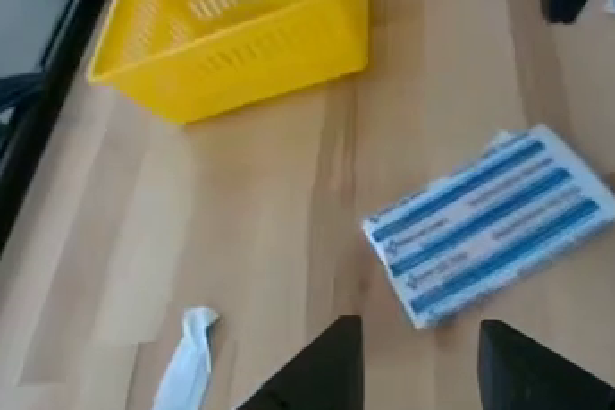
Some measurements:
What depth does the camera see the blue-striped bandage packet located at (522, 203) at? In inches, please. Answer: 9.1 in.
What's the biggest dimension of the blue-striped bandage packet located at (522, 203)? In inches, please. Answer: 3.5 in.
